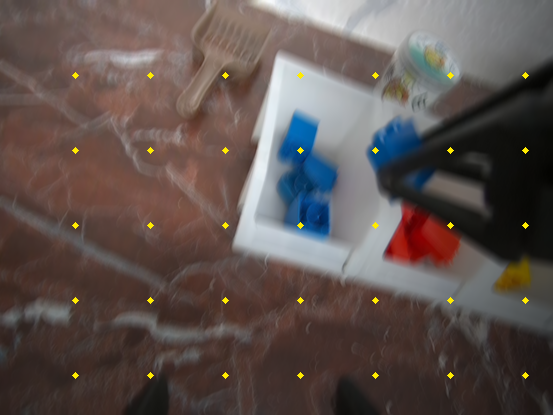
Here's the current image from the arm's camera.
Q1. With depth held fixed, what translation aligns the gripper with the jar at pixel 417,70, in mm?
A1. right: 204mm; up: 111mm

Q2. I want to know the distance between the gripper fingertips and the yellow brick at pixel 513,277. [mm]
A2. 371mm

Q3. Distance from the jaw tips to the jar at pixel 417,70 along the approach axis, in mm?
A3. 310mm

